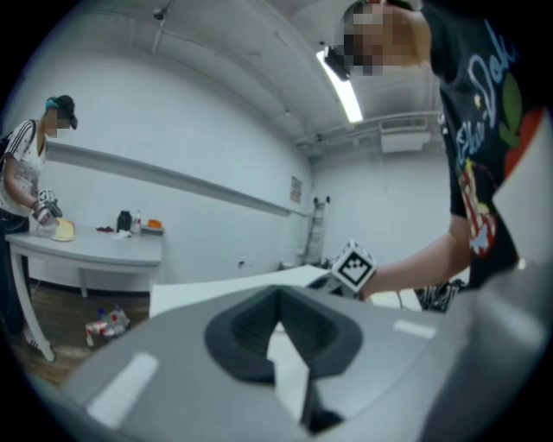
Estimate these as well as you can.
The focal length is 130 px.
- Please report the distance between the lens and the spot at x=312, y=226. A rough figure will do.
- About 3.4 metres.
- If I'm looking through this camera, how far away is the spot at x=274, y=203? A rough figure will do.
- About 2.5 metres.
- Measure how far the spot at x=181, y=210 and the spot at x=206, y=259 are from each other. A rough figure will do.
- About 0.7 metres.
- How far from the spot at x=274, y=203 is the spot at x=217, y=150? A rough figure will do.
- About 1.3 metres.
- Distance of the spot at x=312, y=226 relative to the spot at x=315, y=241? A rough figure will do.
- About 0.4 metres.
